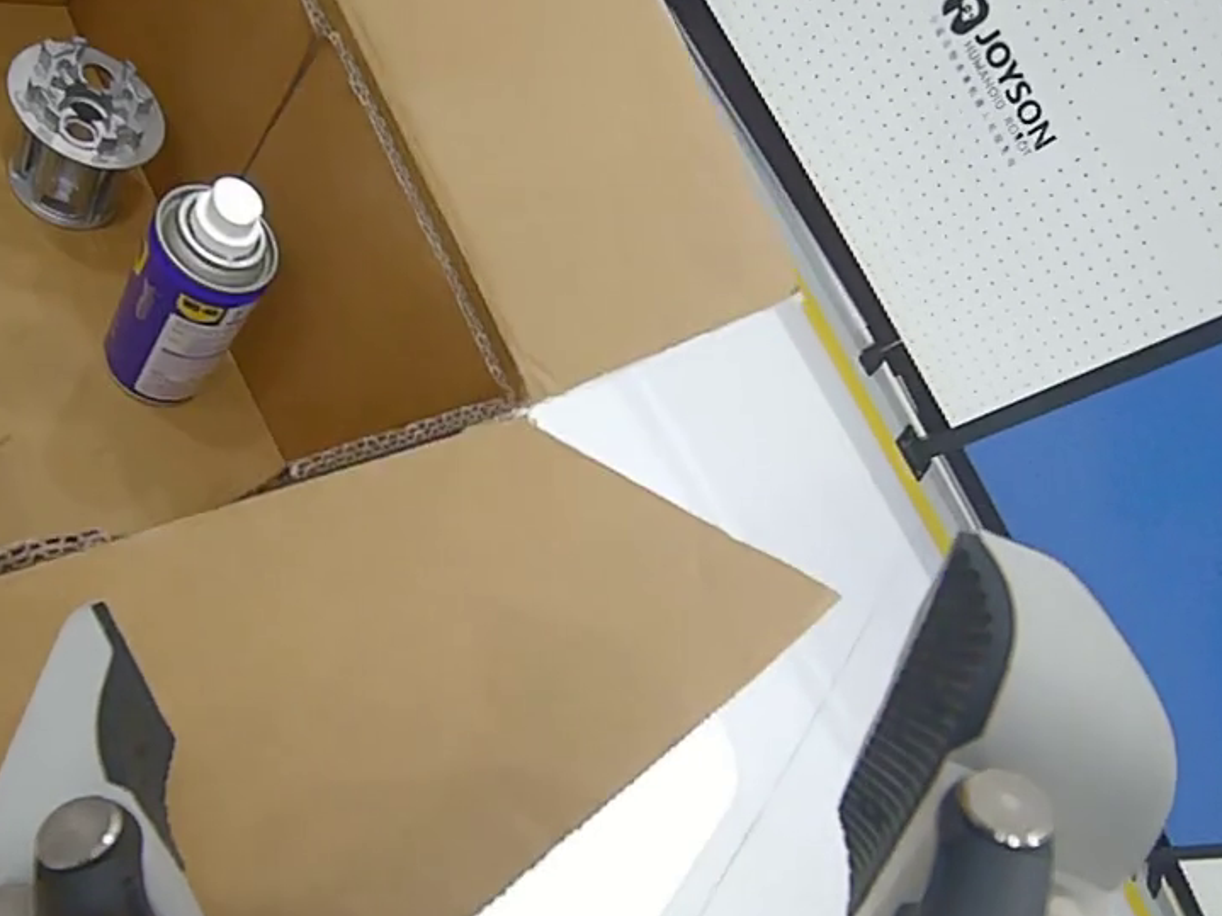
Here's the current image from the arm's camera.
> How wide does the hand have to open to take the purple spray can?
0.043 m
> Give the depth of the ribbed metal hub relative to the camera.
0.317 m
